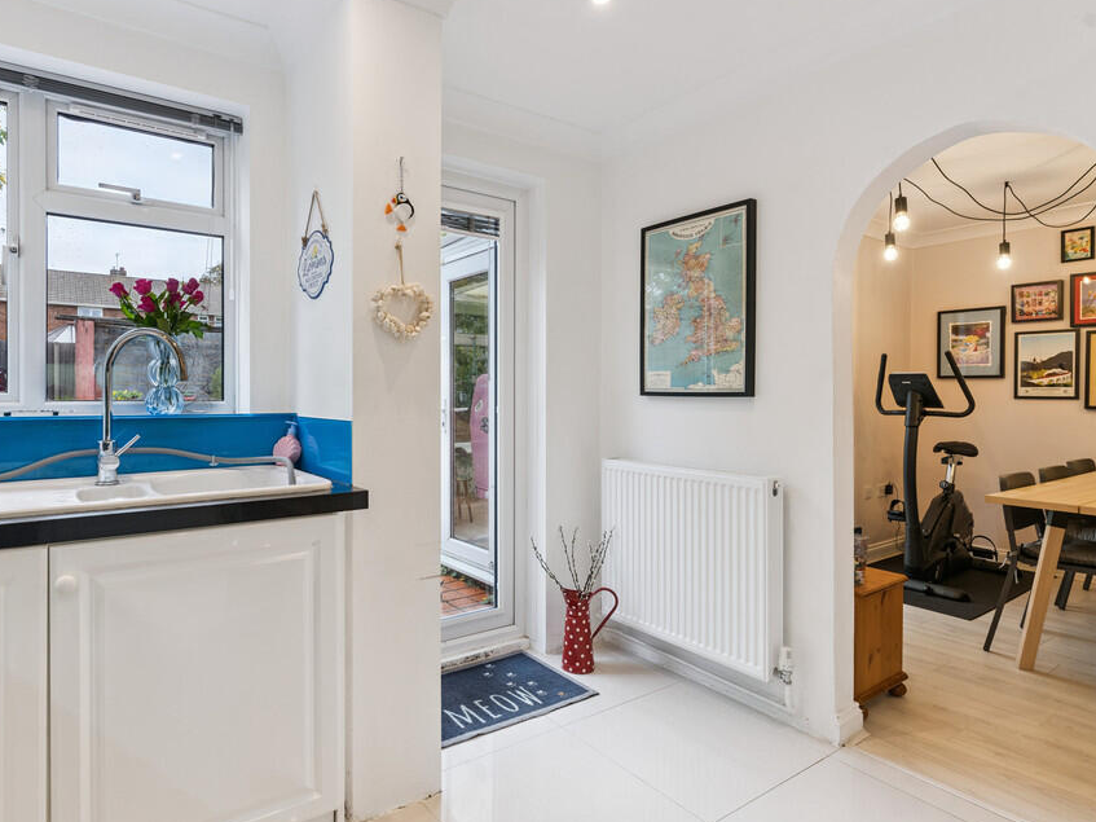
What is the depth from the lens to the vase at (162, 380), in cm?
195.4
